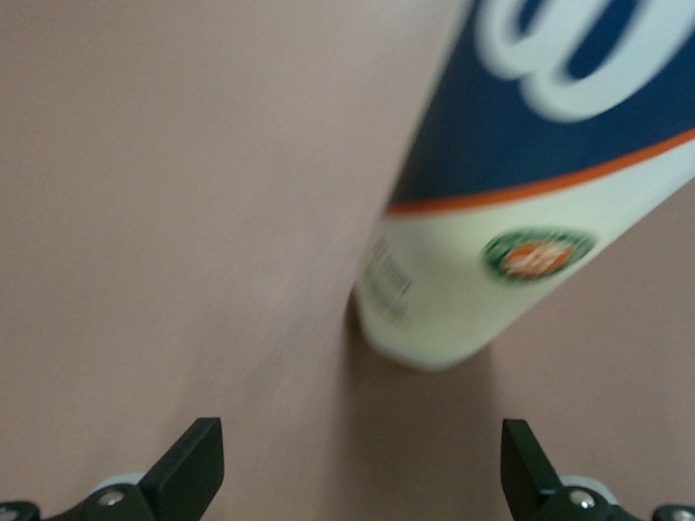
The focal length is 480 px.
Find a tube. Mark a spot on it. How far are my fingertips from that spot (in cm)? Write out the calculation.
Where the fingertips would meet: pixel (361, 445), depth ≈ 16.4 cm
Tube: pixel (546, 199), depth ≈ 11.3 cm
Forward = object depth - fingertip depth = 11.3 - 16.4 = -5.1 cm
Right of the fingertips ≈ 4.7 cm
Down from the fingertips ≈ -7.8 cm
Distance = sqrt(forward^2 + right^2 + down^2) = sqrt((-5.1)^2 + 4.7^2 + (-7.8)^2) = 10.4 cm
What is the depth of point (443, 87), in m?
0.118
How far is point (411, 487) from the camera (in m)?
0.204
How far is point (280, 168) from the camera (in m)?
0.265
